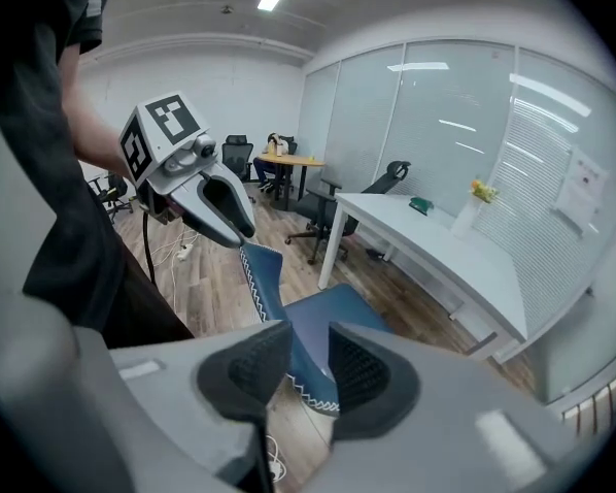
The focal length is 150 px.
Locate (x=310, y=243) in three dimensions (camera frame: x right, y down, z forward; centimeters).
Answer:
(2.9, -2.9, 173.3)

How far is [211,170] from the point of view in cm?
17.4

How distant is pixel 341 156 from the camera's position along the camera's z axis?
2019 mm

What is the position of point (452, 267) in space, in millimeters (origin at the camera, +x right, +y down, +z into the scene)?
(485, 72, 401)

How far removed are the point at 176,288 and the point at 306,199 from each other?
4.493ft

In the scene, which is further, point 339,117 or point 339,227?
point 339,117

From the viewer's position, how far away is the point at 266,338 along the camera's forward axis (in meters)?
0.083

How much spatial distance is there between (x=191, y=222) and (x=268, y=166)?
2.892 m

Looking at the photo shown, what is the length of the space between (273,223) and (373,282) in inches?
54.29

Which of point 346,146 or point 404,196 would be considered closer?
point 404,196

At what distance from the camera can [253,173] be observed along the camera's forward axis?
300.7 cm

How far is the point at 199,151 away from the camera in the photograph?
0.139 m

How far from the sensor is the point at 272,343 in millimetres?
85

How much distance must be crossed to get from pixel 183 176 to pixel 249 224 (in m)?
0.101

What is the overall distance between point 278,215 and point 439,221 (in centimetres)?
189.1

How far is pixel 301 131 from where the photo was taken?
2735 millimetres

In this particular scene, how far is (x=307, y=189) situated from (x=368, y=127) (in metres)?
1.300

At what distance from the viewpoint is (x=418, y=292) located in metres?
1.312

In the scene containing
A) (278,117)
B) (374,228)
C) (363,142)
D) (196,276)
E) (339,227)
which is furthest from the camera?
(278,117)

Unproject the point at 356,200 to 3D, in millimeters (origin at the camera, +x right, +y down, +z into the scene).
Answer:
(260, -245, 785)

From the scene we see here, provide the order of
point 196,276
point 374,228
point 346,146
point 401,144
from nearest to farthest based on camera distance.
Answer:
1. point 374,228
2. point 196,276
3. point 401,144
4. point 346,146

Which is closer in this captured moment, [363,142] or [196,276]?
[196,276]

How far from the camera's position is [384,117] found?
1.298 meters
